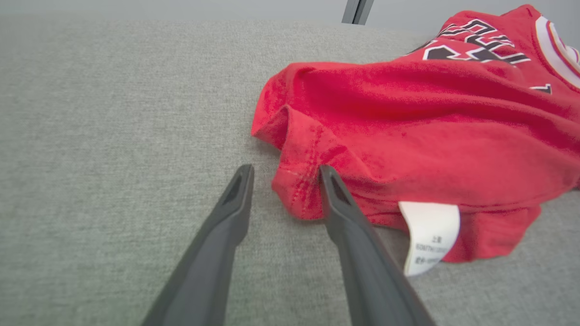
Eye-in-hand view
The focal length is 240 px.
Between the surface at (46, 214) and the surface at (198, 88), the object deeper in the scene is the surface at (198, 88).
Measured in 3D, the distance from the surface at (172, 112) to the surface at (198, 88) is 2.8 cm.
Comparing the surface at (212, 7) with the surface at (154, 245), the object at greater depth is the surface at (212, 7).
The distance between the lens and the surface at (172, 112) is 15.0 cm.
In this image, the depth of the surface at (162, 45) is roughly 20.5 cm.
